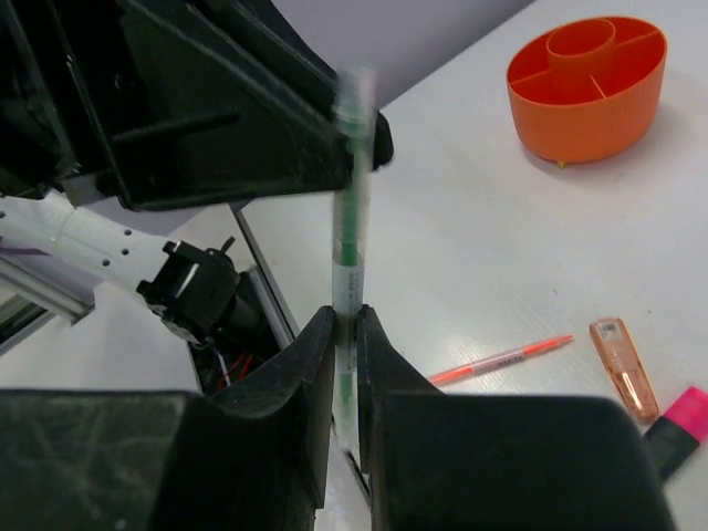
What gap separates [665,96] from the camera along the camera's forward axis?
49.3cm

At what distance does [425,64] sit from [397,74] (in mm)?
56

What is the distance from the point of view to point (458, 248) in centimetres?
48.5

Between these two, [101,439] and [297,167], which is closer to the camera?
[101,439]

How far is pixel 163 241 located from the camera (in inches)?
16.69

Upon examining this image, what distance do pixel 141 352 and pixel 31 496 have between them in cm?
64.0

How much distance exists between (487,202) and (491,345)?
0.591 ft

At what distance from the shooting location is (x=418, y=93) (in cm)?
69.1

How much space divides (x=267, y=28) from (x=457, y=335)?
354 mm

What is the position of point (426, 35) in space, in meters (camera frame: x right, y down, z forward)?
(0.106, -0.381, 0.726)

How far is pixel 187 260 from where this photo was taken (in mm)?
423

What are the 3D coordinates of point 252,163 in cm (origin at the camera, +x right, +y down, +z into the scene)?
(-3.1, -2.8, 12.1)

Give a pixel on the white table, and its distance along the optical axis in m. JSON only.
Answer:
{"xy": [465, 221], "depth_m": 0.503}

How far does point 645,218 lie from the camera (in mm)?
417

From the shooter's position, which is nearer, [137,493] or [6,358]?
[137,493]

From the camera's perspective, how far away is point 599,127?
0.424 m

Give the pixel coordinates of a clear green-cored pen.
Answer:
[347, 221]

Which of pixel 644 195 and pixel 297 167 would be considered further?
pixel 644 195

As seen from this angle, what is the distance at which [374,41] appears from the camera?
0.691 metres
